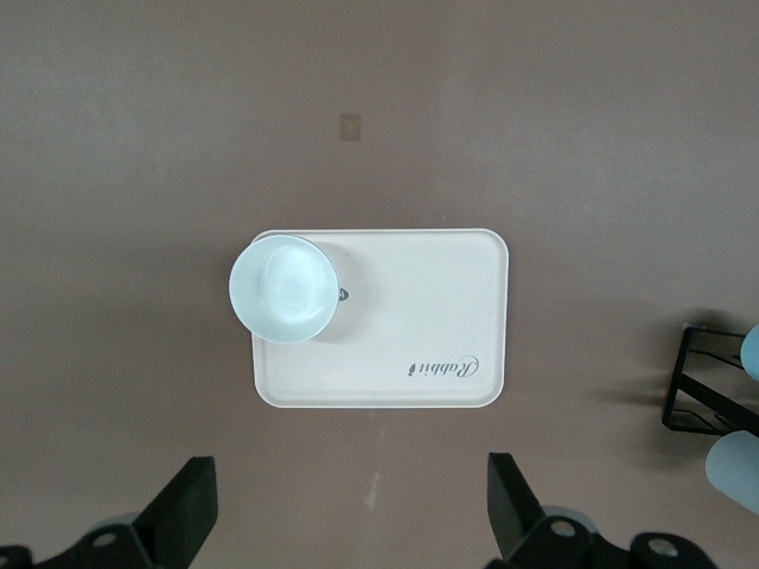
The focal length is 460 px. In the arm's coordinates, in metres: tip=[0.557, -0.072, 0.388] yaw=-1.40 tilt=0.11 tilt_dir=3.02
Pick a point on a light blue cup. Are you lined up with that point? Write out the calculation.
Light blue cup: pixel (282, 279)
Where the gripper would land: (385, 278)
Error right in the picture ≈ -0.119 m
Error up in the picture ≈ 0.004 m
Picture right, in the arm's axes = (cos(yaw), sin(yaw)) = (cos(-1.40), sin(-1.40)) = (0.170, -0.985)
Picture up, in the arm's axes = (-sin(yaw), cos(yaw)) = (0.985, 0.170)
Move = error right × picture right + error up × picture up = -0.119 × (0.170, -0.985) + 0.004 × (0.985, 0.170) = (-0.016, 0.118) m
Target = tip + move = (0.557, -0.072) + (-0.016, 0.118) = (0.541, 0.046) m
Distance to move = √((-0.016)² + 0.118²) = 0.119 m
Lined up (within 0.02 m)? 0.119 ≥ 0.02, so no
